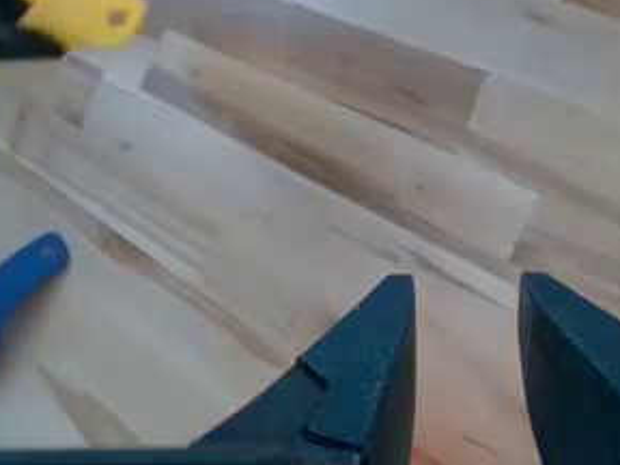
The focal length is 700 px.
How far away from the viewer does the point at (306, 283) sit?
382 mm or so.
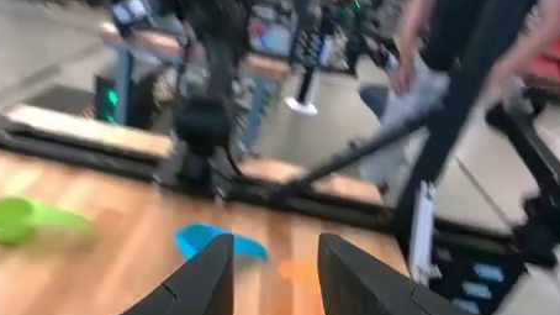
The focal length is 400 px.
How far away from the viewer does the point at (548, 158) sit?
746 mm or so.
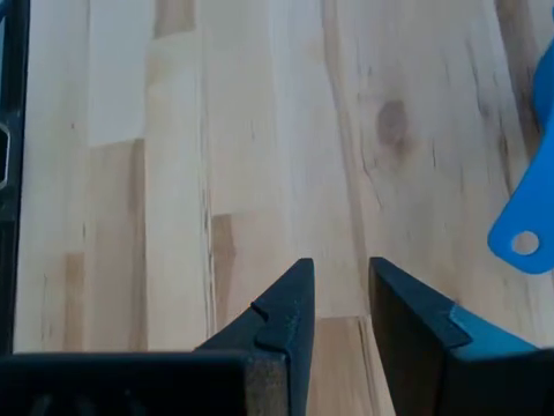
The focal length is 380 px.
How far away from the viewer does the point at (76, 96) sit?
272 mm or so.
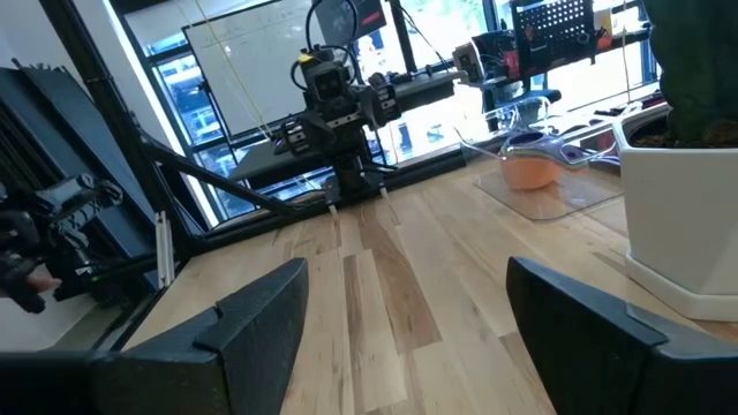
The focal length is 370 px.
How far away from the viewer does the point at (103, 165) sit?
2782 mm or so.
